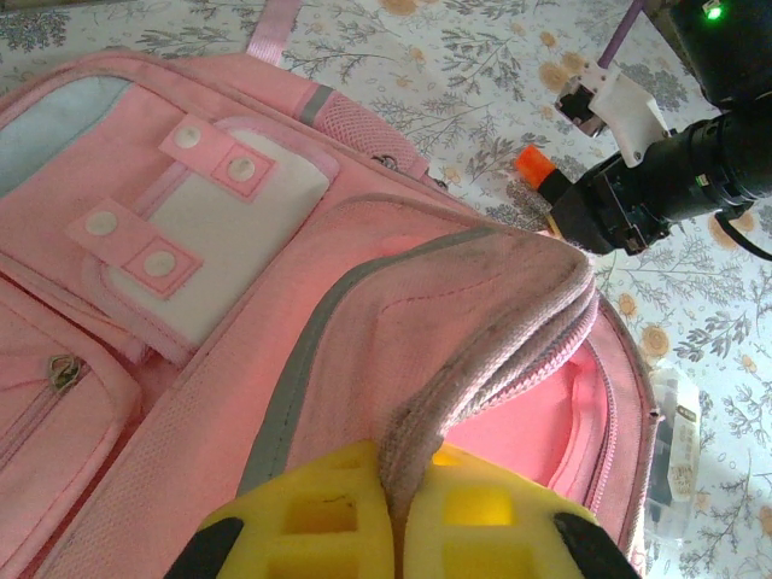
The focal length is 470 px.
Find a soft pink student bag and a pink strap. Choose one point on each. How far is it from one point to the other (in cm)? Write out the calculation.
Soft pink student bag: at (243, 278), depth: about 23.4 cm
Pink strap: at (269, 35), depth: about 39.6 cm
Gap in the image plane: about 21.2 cm
Depth gap = 39.6 - 23.4 = 16.2 cm
Total distance = sqrt(gap in the image plane^2 + depth gap^2) = sqrt(21.2^2 + 16.2^2) = 26.7 cm
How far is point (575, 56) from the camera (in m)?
0.52
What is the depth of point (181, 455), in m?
0.18
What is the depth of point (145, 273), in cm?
22.8
